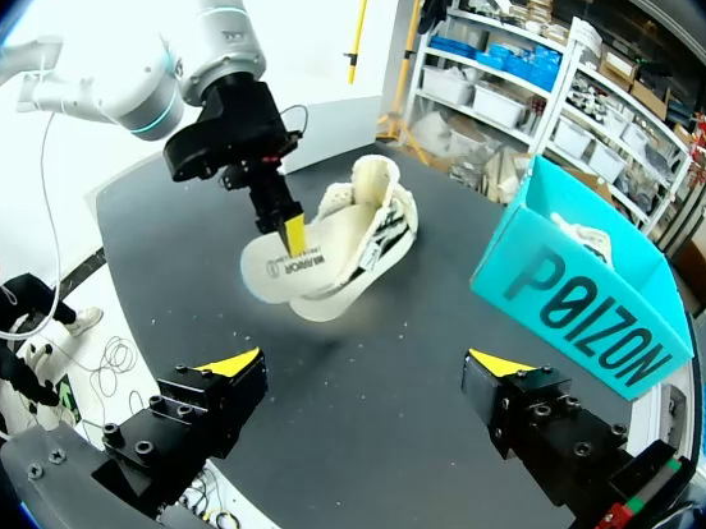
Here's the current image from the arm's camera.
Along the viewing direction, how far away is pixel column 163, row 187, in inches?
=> Pixel column 163, row 187 sits about 18.3 in away.
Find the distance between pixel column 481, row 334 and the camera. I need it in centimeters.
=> Roughly 31.9 cm.
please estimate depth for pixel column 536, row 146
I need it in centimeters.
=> It's roughly 157.8 cm from the lens.
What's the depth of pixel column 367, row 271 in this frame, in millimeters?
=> 318 mm.
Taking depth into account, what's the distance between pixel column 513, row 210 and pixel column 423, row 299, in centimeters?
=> I'd say 16.7 cm.
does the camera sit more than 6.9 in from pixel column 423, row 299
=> Yes
